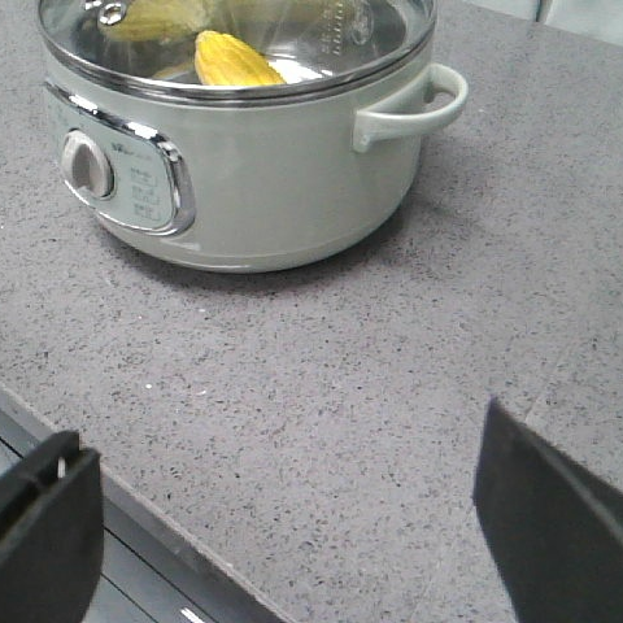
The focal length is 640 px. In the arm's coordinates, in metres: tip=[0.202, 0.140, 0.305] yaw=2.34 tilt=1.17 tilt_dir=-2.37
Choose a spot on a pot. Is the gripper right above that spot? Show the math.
Pot: at (212, 178)
Where the gripper would land: below the image
Gap right in the image ~ -0.038 m
Gap up in the image ~ 0.229 m
Image right, in the arm's axes = (cos(yaw), sin(yaw)) = (cos(2.34), sin(2.34)) = (-0.696, 0.718)
Image up, in the arm's axes = (-sin(yaw), cos(yaw)) = (-0.718, -0.696)
Move = gap right * image right + gap up * image up = -0.038 * (-0.696, 0.718) + 0.229 * (-0.718, -0.696) = (-0.138, -0.187) m
Goal = tip + move = (0.202, 0.140) + (-0.138, -0.187) = (0.064, -0.047) m
Distance to move = sqrt((-0.138)**2 + (-0.187)**2) = 0.232 m
Lined up (within 0.02 m)? 0.232 >= 0.02, so no
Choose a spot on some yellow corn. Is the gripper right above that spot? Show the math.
Yellow corn: at (229, 61)
Where the gripper would land: below the image
Gap right in the image ~ -0.033 m
Gap up in the image ~ 0.362 m
Image right, in the arm's axes = (cos(yaw), sin(yaw)) = (cos(2.34), sin(2.34)) = (-0.696, 0.718)
Image up, in the arm's axes = (-sin(yaw), cos(yaw)) = (-0.718, -0.696)
Move = gap right * image right + gap up * image up = -0.033 * (-0.696, 0.718) + 0.362 * (-0.718, -0.696) = (-0.237, -0.276) m
Goal = tip + move = (0.202, 0.140) + (-0.237, -0.276) = (-0.035, -0.136) m
Distance to move = sqrt((-0.237)**2 + (-0.276)**2) = 0.364 m
Lined up (within 0.02 m)? 0.364 >= 0.02, so no
